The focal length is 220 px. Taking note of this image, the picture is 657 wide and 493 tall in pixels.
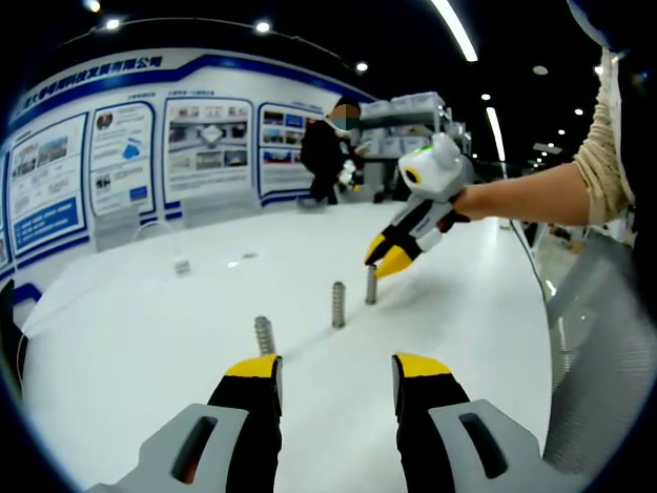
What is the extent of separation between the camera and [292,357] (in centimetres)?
20.6

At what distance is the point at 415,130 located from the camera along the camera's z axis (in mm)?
3336

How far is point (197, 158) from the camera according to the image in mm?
1692

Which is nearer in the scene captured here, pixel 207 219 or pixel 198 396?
pixel 198 396

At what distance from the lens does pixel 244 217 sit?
42.97 inches

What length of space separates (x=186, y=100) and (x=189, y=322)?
219.4 centimetres

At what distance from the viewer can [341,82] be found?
8.576 feet

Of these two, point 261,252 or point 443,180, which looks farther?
point 261,252

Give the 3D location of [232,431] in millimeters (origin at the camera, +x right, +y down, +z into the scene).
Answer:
(-28, 53, 43)

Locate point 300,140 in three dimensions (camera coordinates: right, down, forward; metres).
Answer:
(-0.341, -1.265, 2.436)

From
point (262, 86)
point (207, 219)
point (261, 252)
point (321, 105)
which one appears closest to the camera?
point (261, 252)

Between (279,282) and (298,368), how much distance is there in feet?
0.65

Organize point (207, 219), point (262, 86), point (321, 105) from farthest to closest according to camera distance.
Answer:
point (321, 105) > point (262, 86) > point (207, 219)

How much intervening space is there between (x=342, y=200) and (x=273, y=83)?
67.86 inches

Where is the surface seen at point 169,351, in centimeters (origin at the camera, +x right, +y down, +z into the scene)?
(-18.6, 12.1, 19.0)

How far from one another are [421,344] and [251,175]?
7.513 feet

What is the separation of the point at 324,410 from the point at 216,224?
3.231 ft

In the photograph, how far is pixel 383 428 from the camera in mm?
124

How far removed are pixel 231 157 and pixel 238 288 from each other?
201.7 centimetres

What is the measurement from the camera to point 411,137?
2.34 meters

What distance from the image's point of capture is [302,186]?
2625 mm

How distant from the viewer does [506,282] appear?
1.101ft

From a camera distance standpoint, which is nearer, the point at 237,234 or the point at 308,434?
the point at 308,434
